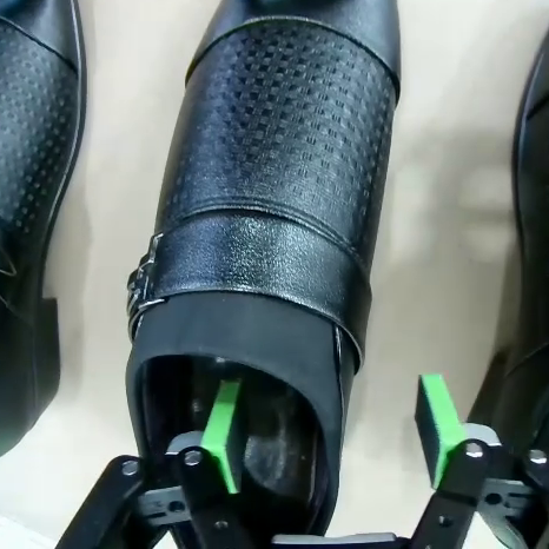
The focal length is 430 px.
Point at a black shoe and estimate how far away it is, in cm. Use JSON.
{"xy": [249, 286], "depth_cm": 10.2}
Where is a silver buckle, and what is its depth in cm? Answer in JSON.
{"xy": [139, 284], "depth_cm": 11.1}
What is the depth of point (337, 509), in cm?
22.6
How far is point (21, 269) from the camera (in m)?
0.15
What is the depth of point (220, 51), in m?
0.13
